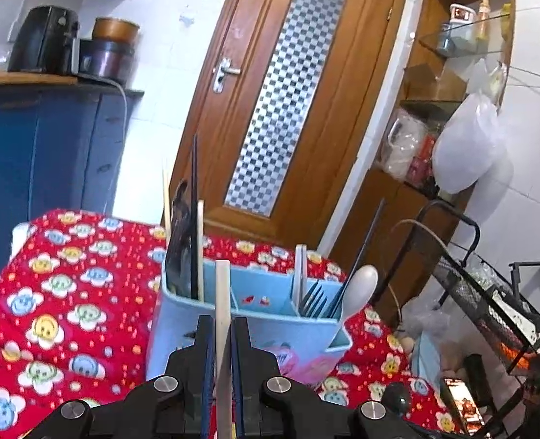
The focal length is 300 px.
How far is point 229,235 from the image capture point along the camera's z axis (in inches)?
63.11

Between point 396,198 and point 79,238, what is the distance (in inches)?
41.93

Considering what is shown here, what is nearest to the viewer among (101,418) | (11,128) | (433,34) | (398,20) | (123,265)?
(101,418)

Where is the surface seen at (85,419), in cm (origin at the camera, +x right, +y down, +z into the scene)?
(-4.5, 5.0, 5.3)

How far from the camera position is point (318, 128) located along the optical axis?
4.819 ft

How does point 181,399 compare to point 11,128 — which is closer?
point 181,399

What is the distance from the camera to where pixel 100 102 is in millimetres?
978

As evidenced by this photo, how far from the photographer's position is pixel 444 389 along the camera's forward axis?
16.16 inches

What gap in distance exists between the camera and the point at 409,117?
3.961 ft

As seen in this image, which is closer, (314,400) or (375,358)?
(314,400)

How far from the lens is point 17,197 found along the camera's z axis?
0.638m

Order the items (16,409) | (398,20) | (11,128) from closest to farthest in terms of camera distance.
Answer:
1. (16,409)
2. (11,128)
3. (398,20)

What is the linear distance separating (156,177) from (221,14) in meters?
0.915

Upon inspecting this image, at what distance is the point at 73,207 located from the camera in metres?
1.037

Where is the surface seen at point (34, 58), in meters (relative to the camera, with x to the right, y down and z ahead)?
(-0.773, -0.590, 0.695)

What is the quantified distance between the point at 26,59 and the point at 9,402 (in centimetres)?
111.0

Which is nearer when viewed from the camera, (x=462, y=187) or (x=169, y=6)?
(x=462, y=187)

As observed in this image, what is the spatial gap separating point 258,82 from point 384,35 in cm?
74.0

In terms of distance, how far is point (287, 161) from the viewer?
4.983ft

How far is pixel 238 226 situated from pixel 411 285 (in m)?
0.988

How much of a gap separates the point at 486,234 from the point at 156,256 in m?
0.760

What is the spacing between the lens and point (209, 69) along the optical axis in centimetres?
131.5

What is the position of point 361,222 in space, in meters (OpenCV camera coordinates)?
(0.412, 0.007, 1.327)
